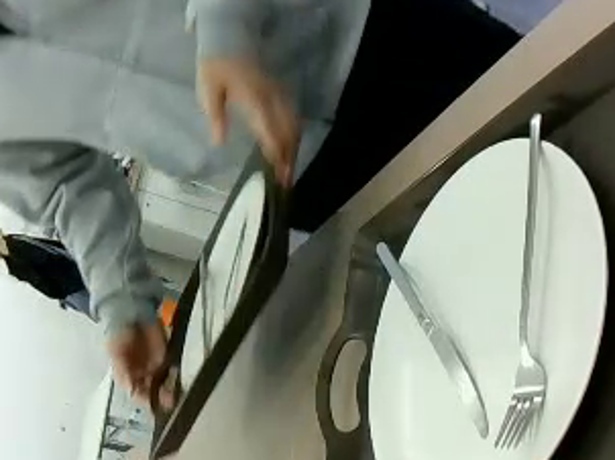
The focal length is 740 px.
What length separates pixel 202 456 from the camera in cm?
105.9

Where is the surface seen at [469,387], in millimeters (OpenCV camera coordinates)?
(104, 101, 459)

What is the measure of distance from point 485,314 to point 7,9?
600 mm

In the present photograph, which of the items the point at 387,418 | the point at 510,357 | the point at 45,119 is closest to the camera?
the point at 510,357

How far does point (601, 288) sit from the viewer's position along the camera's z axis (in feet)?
1.174

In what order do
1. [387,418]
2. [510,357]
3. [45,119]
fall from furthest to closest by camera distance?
[45,119] → [387,418] → [510,357]

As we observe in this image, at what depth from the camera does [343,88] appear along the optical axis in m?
0.847

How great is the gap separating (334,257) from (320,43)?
24.4cm

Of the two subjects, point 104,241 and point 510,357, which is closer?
point 510,357

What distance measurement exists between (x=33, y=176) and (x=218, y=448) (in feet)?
1.485

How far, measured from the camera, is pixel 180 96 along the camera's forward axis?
0.824 meters

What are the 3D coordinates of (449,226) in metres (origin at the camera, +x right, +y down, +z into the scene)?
(0.104, -0.003, 0.539)

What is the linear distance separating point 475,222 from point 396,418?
155 millimetres

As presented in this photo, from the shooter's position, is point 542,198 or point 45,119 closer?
point 542,198

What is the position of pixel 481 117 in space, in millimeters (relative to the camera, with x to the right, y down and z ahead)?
(141, -94, 589)

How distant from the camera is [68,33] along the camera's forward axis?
30.54 inches

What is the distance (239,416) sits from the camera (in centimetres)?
95.3

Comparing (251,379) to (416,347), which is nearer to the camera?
(416,347)

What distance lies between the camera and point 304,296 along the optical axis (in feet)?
2.805

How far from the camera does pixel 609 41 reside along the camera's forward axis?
1.323 ft

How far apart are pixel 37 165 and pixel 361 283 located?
502mm

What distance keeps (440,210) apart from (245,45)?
0.818 feet

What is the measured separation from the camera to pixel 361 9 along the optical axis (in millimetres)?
823
